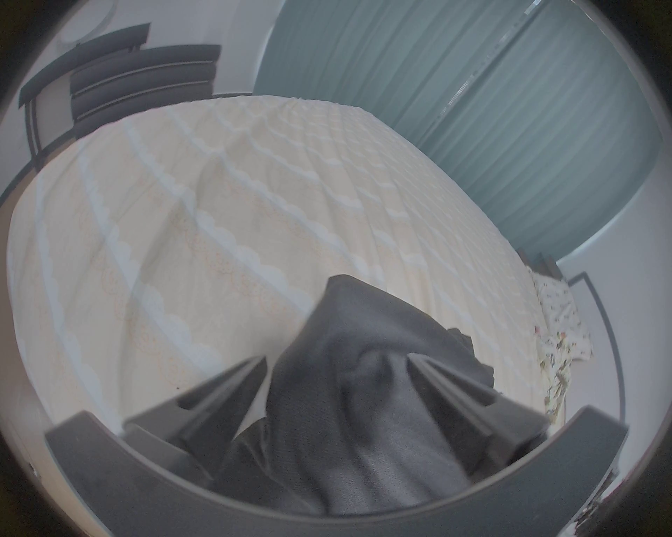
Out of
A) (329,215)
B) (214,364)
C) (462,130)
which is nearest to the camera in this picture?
(214,364)

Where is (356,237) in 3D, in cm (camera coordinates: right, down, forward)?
(2.4, -3.6, 20.6)

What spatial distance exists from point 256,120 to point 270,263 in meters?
0.31

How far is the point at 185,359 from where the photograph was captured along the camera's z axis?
84mm

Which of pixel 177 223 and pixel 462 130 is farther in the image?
pixel 462 130

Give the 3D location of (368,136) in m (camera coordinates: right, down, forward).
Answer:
(0.109, -0.439, 0.515)

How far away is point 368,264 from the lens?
0.19 m

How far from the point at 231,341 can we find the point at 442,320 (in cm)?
23.2

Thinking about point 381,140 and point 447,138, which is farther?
point 447,138

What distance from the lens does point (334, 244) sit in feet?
0.61

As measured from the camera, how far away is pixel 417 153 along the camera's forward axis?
784 mm

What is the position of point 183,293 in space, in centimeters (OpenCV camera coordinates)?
(-10.5, 1.7, 10.2)

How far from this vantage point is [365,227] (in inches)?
8.76

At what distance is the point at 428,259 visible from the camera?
0.865 feet

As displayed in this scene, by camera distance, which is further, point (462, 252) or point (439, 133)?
point (439, 133)

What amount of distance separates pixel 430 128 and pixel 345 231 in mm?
1416

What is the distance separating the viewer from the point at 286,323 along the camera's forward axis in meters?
0.13

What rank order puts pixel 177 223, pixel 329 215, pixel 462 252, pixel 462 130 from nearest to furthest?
pixel 177 223 < pixel 329 215 < pixel 462 252 < pixel 462 130

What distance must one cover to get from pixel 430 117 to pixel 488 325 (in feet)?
4.61

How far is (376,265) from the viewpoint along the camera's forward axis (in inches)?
7.74

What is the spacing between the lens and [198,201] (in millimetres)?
140

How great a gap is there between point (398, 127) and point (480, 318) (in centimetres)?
142.9

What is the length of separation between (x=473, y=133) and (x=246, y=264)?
5.213 feet
